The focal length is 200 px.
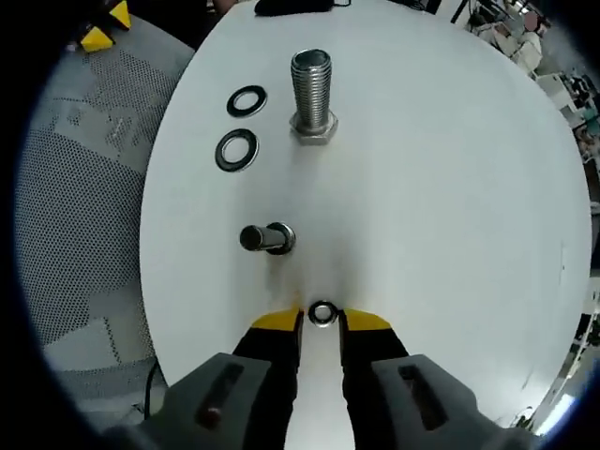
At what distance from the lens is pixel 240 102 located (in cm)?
13.5

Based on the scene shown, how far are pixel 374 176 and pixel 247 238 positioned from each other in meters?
0.097

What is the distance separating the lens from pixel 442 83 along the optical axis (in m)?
0.135

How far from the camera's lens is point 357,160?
12.8 centimetres

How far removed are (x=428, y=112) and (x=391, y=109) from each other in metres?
0.039

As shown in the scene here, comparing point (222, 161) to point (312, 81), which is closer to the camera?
point (312, 81)

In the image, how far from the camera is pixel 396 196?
0.126m

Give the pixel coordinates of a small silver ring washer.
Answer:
[322, 313]

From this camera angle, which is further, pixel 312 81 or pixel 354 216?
pixel 354 216

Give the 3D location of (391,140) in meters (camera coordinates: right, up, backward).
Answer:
(0.059, 0.062, -0.129)

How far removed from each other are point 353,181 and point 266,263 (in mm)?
79

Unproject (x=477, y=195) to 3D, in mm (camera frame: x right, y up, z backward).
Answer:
(141, 24, -124)

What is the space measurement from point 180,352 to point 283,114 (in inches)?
8.72

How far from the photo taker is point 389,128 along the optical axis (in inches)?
5.13

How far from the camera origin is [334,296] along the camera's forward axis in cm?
12.1

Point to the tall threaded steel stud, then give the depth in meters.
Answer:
[311,94], 0.082 meters

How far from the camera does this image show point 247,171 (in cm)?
13.0

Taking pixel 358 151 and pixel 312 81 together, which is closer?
pixel 312 81

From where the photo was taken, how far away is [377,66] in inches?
5.39
